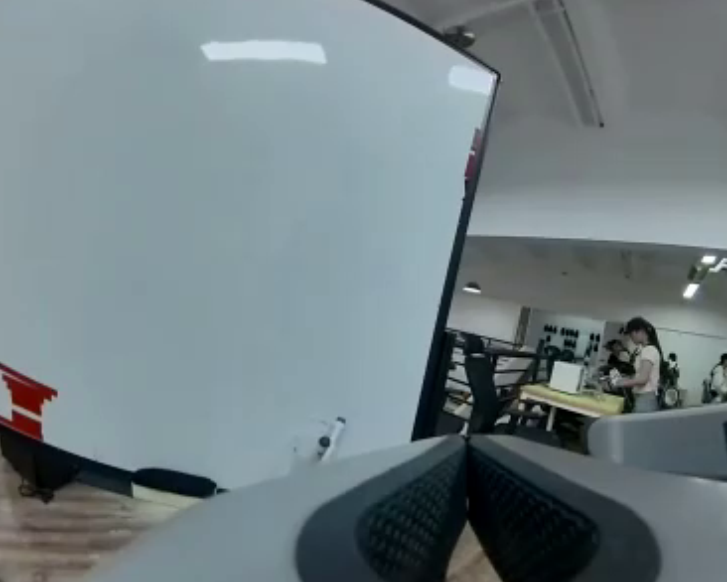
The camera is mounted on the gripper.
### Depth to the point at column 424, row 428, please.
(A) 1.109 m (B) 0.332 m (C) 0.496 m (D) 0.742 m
C

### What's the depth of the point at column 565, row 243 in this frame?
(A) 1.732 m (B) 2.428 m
B

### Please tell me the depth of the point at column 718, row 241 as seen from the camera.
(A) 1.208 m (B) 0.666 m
A

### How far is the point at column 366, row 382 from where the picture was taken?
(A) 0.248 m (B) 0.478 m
B

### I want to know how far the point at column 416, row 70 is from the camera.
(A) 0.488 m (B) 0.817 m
A

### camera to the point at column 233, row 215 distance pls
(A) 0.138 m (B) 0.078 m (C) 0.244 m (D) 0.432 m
D

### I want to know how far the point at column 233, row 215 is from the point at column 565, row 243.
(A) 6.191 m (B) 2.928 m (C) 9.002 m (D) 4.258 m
B

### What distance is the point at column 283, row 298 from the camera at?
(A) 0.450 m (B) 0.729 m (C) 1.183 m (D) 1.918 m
A

